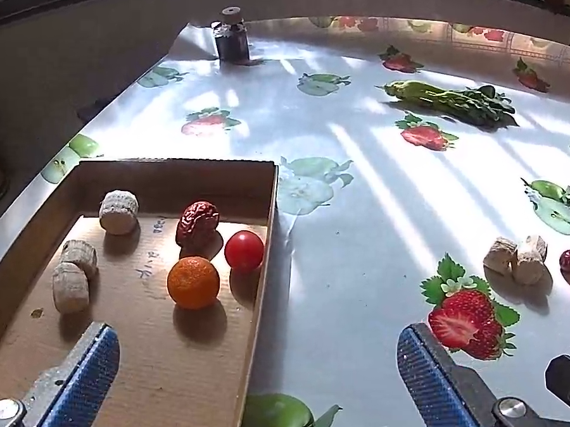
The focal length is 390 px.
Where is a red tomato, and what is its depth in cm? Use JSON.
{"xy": [244, 250], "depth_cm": 27.7}
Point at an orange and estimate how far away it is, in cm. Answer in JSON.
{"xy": [195, 284], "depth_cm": 25.0}
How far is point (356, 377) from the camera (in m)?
0.221
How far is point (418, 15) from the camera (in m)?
1.124
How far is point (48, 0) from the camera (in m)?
1.356
